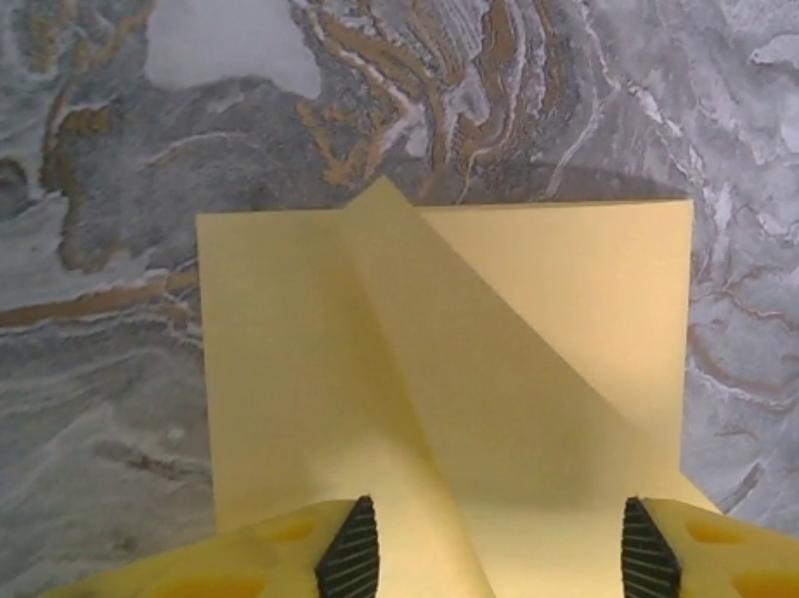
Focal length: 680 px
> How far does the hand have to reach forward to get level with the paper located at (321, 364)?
0.5 inches
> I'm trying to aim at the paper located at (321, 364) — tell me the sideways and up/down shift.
1.0 inches left; 0.7 inches up
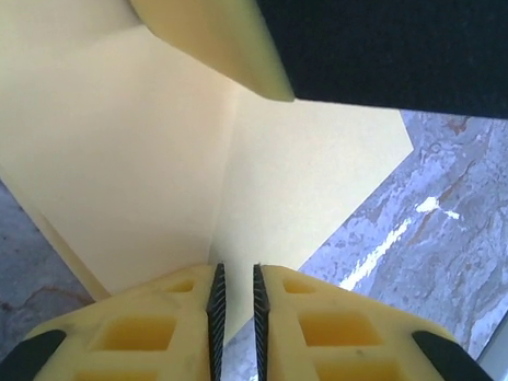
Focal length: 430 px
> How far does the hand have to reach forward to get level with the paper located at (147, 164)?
0.2 inches
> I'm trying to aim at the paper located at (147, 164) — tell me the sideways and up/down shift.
0.7 inches left; 1.1 inches up
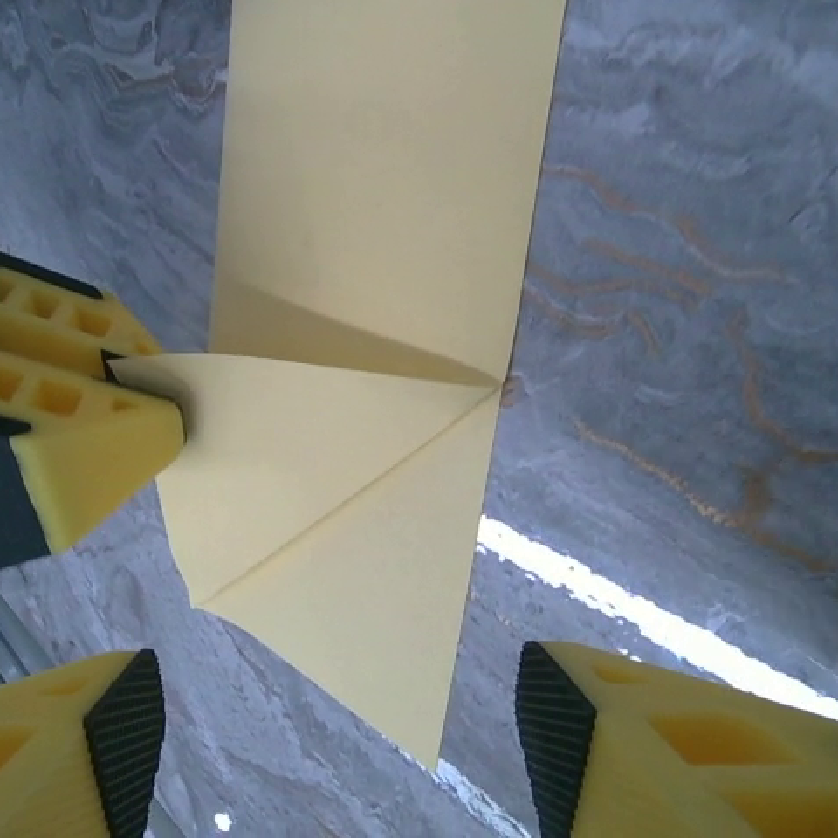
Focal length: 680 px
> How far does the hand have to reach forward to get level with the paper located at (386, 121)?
3.6 inches
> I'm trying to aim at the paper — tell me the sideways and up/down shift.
0.4 inches right; 2.7 inches up
